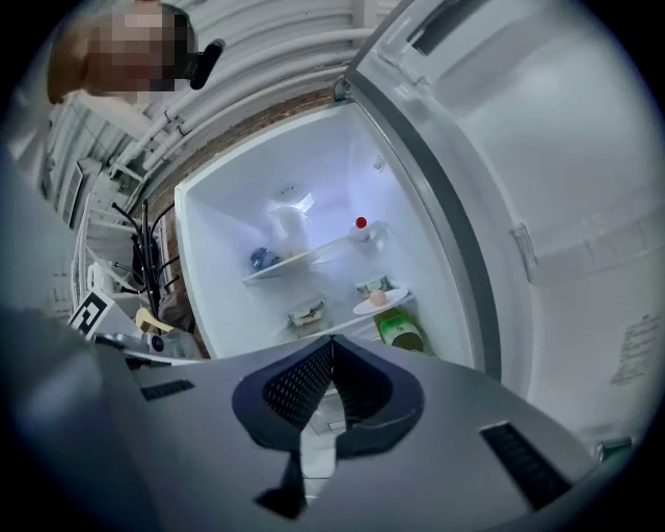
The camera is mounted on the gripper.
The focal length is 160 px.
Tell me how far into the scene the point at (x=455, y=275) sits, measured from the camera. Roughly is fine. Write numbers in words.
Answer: seven inches
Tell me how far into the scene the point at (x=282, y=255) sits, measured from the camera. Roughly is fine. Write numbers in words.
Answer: twenty inches
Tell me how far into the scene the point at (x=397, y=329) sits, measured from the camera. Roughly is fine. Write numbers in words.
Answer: fourteen inches
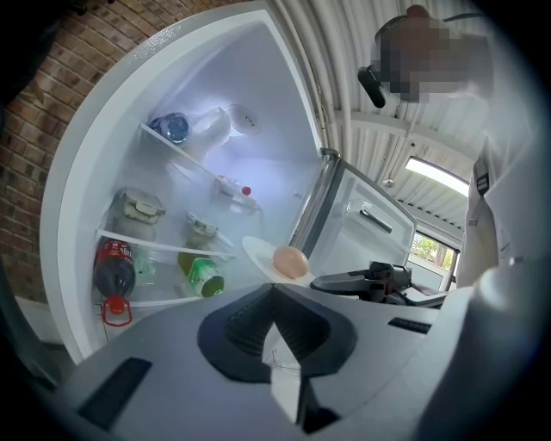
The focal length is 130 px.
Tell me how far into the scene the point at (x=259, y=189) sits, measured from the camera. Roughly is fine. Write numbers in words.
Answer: twenty inches
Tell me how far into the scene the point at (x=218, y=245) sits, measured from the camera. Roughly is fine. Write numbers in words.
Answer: twenty inches
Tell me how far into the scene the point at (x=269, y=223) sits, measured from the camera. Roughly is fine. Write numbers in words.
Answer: seventeen inches
